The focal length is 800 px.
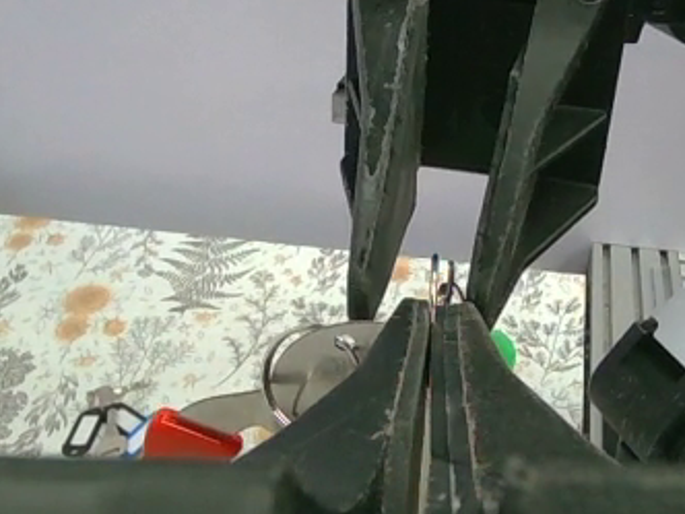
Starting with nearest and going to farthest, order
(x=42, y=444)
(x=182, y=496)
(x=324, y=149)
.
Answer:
(x=182, y=496) → (x=42, y=444) → (x=324, y=149)

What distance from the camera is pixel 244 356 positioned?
73.8 cm

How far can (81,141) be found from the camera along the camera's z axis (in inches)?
36.29

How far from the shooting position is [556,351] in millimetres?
713

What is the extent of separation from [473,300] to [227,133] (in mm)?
737

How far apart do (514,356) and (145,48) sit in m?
0.477

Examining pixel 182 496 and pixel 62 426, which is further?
pixel 62 426

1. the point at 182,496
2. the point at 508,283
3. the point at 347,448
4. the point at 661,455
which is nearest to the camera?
the point at 182,496

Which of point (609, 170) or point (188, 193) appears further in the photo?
point (188, 193)

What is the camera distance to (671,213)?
0.794 m

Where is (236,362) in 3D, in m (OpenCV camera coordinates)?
(-0.091, 0.092, 0.731)

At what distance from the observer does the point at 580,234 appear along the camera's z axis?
836 mm

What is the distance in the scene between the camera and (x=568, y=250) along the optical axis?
2.788 feet

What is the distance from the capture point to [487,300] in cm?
15.7

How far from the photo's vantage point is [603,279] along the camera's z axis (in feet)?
2.583

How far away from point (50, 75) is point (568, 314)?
59.2cm

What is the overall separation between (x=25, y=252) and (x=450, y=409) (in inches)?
33.81

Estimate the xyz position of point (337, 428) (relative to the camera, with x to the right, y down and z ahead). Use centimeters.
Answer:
(0.0, 1.8, 8.8)

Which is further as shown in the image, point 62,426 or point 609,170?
point 609,170

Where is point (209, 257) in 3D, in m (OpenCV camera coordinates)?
(-0.135, -0.001, 0.859)

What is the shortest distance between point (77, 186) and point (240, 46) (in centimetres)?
28.9

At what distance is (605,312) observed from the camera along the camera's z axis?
74.8cm

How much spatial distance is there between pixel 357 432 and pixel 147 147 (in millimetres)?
857
